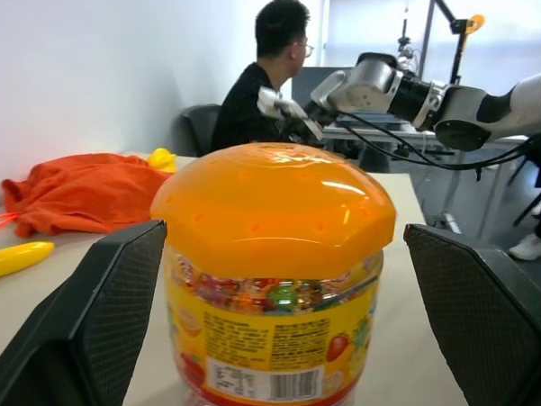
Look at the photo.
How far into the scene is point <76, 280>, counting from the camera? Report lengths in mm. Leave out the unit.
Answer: 64
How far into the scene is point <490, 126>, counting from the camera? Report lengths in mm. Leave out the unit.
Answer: 435
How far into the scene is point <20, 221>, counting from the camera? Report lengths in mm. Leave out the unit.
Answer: 528
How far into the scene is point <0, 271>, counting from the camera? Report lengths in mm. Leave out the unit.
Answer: 432
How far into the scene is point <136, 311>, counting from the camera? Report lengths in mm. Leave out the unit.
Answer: 76
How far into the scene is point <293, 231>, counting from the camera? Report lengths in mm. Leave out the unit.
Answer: 142
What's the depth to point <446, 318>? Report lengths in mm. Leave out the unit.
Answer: 81
